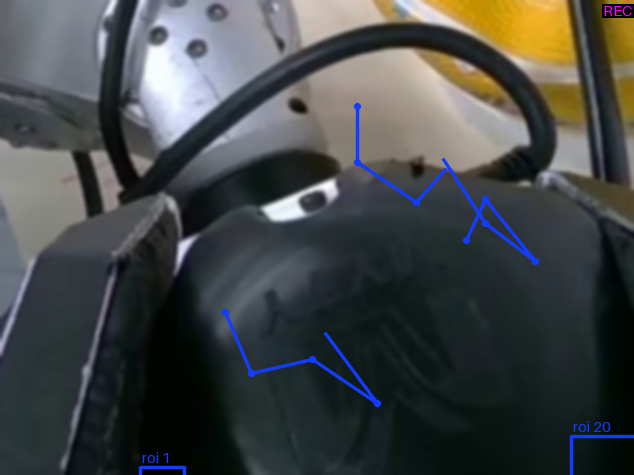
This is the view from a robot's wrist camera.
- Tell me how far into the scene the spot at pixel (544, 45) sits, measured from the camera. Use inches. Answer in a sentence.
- From where the picture was taken, the spot at pixel (544, 45) is about 9.8 inches away.
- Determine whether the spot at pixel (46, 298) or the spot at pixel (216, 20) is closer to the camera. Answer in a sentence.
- Weighing the spot at pixel (46, 298) against the spot at pixel (216, 20) for camera distance, the nearer is the spot at pixel (46, 298).
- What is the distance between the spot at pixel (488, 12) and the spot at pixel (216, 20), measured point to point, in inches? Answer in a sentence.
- Taking depth into account, the spot at pixel (488, 12) and the spot at pixel (216, 20) are 3.0 inches apart.
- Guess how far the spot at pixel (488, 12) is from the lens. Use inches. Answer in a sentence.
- The z-distance from the camera to the spot at pixel (488, 12) is 10.2 inches.
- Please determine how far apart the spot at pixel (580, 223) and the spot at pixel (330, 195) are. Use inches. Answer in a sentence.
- Taking depth into account, the spot at pixel (580, 223) and the spot at pixel (330, 195) are 0.9 inches apart.
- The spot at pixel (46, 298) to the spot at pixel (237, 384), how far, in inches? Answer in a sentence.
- The segment joining the spot at pixel (46, 298) and the spot at pixel (237, 384) has a length of 0.6 inches.
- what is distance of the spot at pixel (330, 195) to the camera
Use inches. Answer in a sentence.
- The distance between the lens and the spot at pixel (330, 195) is 3.4 inches.
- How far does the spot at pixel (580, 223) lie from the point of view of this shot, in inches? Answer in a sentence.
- The spot at pixel (580, 223) appears at a camera distance of 3.2 inches.
